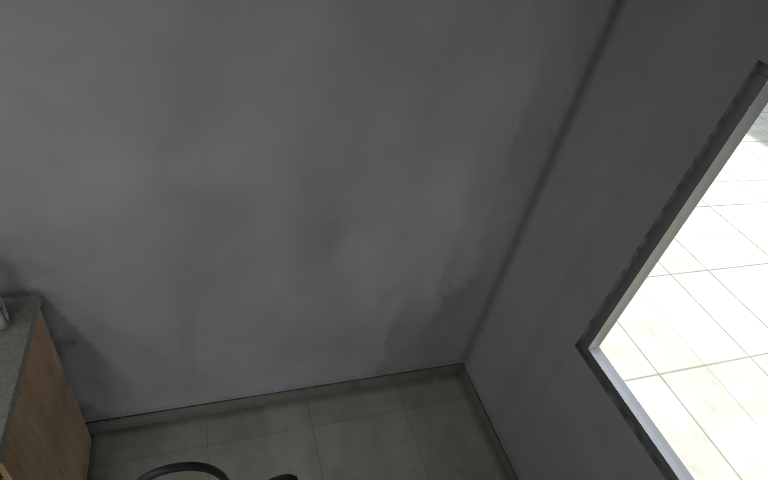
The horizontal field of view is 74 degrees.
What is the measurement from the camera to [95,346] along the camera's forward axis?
204.5 cm

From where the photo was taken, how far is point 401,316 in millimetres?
2493

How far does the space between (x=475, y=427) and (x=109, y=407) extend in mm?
1798

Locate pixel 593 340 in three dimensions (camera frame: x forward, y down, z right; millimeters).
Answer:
(1946, 381, 794)

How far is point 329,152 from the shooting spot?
1.76 meters

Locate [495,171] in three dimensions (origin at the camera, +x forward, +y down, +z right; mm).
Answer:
(2037, -272, 442)

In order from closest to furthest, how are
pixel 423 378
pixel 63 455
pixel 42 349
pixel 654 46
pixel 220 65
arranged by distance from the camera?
pixel 220 65 < pixel 654 46 < pixel 42 349 < pixel 63 455 < pixel 423 378

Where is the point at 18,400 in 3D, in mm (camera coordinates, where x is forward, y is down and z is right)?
(1546, 483, -1100)

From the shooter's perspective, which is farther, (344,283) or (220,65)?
(344,283)

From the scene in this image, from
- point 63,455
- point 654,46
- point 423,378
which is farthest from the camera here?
point 423,378

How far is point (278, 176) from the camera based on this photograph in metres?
1.76

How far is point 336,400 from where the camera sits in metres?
2.73

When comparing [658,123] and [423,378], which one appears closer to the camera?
[658,123]

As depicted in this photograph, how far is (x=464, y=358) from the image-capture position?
292.7 cm

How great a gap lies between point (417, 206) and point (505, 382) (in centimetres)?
107.0

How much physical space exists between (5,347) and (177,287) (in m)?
0.55

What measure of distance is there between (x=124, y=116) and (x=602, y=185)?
1.57 meters

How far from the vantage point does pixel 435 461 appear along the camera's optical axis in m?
2.56

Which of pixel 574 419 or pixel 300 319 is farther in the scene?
pixel 300 319

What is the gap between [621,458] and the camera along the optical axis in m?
1.82

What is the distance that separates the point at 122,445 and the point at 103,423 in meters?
0.13

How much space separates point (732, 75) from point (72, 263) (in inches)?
82.18

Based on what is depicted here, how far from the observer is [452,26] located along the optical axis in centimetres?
158.3
